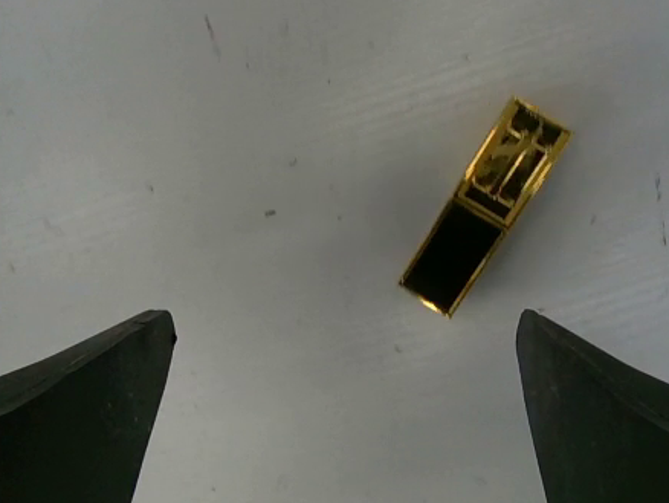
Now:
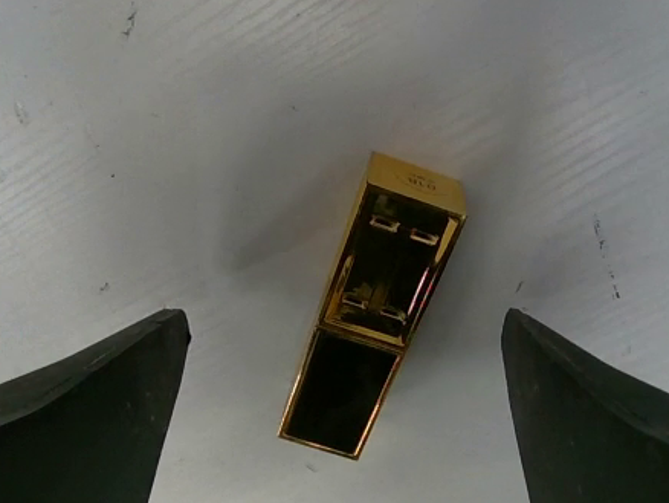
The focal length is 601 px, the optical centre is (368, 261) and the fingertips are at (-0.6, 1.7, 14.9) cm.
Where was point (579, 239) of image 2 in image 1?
[642, 191]
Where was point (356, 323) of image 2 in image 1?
[478, 202]
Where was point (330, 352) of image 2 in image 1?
[455, 220]
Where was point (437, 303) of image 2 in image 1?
[533, 215]
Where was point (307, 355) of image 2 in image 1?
[437, 220]
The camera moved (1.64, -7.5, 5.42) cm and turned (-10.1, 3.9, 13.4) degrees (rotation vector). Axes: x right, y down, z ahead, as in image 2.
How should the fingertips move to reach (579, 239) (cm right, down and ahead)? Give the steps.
Same point in image 1: (642, 191)
Lens distortion: small
Corrected for the turn = (642, 191) rotated by (10.1, -3.9, -13.4) degrees = (569, 25)
Shift in y = 25 − 239 = -214 px
Pixels from centre = 25 − 261 = -236 px
Depth = (focal length × move down − pixels from centre × move ahead) ÷ shift = (601 × (-7.5) − (-236) × 5.42) ÷ (-214) = (-4507.5 − (-1279.12)) ÷ (-214) = -3228.38 ÷ (-214) = 15.1 cm
Right of the camera = (x − centre x) × depth ÷ focal length = (579 − 368) × 15.1 ÷ 601 = 5.3 cm
Down from the camera = (y − centre y) × depth ÷ focal length = (239 − 261) × 15.1 ÷ 601 = -0.6 cm
From the fingertips = (right, down, depth) − fingertips = (5.3, -0.6, 15.1) − (-0.6, 1.7, 14.9) = (5.9, -2.3, 0.2) cm
If I closed now, would that point be between the fingertips? no
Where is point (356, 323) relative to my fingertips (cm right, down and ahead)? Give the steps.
Same point in image 1: (478, 202)
Lens distortion: small
Corrected for the turn = (478, 202) rotated by (10.1, -3.9, -13.4) degrees = (410, 74)
Shift in y = 74 − 323 = -249 px
Pixels from centre = 74 − 261 = -187 px
Depth = (focal length × move down − pixels from centre × move ahead) ÷ shift = (601 × (-7.5) − (-187) × 5.42) ÷ (-249) = (-4507.5 − (-1013.54)) ÷ (-249) = -3493.96 ÷ (-249) = 14.0 cm
Right of the camera = (x − centre x) × depth ÷ focal length = (356 − 368) × 14.0 ÷ 601 = -0.3 cm
Down from the camera = (y − centre y) × depth ÷ focal length = (323 − 261) × 14.0 ÷ 601 = 1.4 cm
From the fingertips = (right, down, depth) − fingertips = (-0.3, 1.4, 14.0) − (-0.6, 1.7, 14.9) = (0.3, -0.3, -0.9) cm
If I closed now, would that point be between the fingertips? yes
